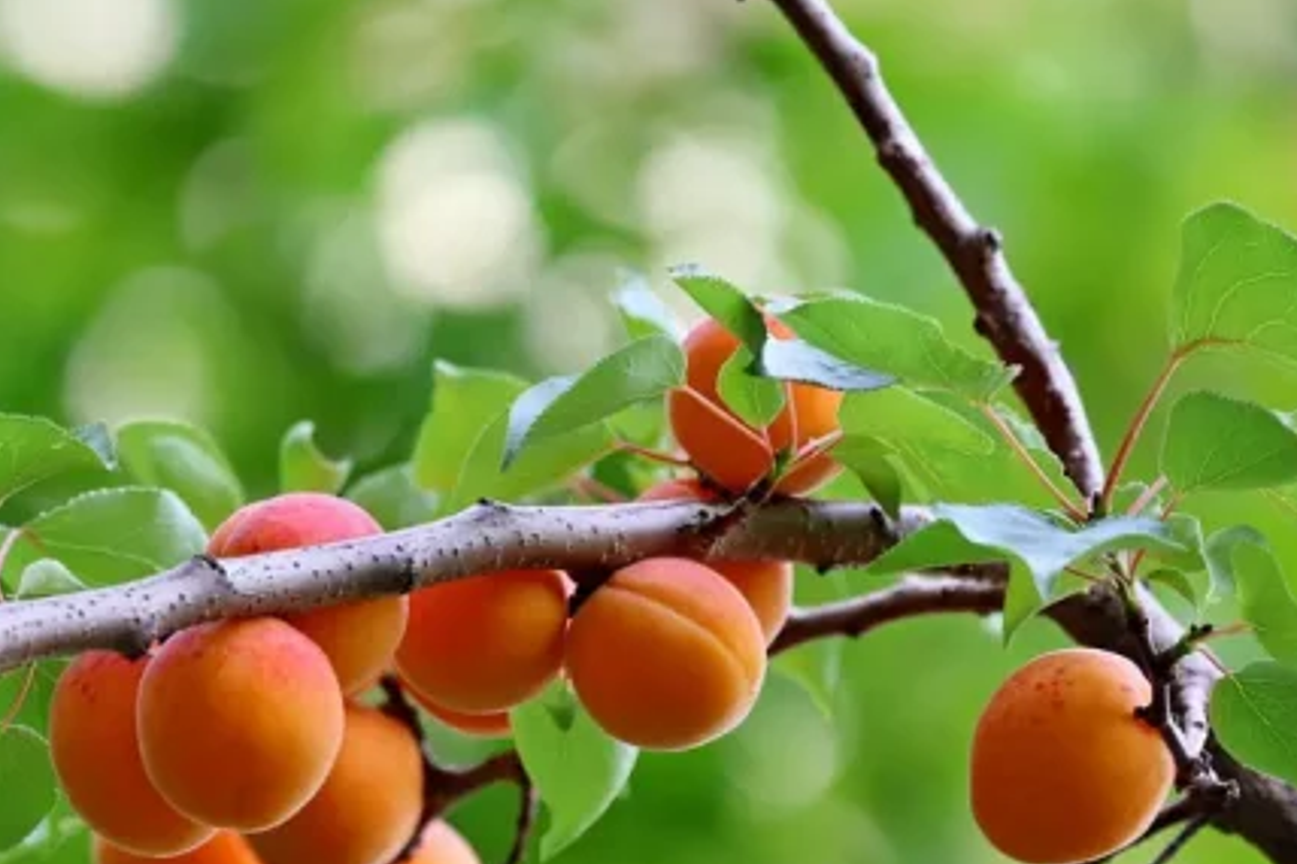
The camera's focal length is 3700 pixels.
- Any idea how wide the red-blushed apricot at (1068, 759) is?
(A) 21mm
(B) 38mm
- (B)
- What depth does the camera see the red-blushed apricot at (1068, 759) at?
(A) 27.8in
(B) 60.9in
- (A)
